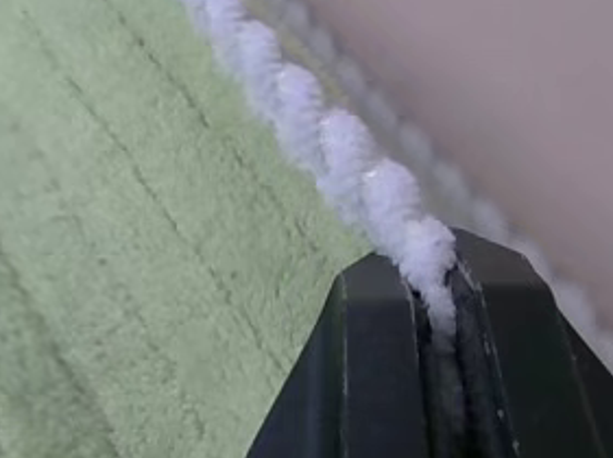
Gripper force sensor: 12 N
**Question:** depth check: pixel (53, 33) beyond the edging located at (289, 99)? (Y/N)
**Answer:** Y

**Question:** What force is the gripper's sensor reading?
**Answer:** 12 N

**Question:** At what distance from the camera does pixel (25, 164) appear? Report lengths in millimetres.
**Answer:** 119

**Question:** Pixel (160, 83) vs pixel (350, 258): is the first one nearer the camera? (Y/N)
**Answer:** N

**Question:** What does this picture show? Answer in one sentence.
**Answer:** A close-up of a dark gripper with its fingers around the fluffy white edging of a soft green cloth, with a blurry pinkish surface behind.

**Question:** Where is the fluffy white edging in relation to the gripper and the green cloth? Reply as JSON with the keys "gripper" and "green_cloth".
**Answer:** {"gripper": "between its fingers", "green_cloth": "along its edge"}

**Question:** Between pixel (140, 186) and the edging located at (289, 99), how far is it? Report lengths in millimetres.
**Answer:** 23

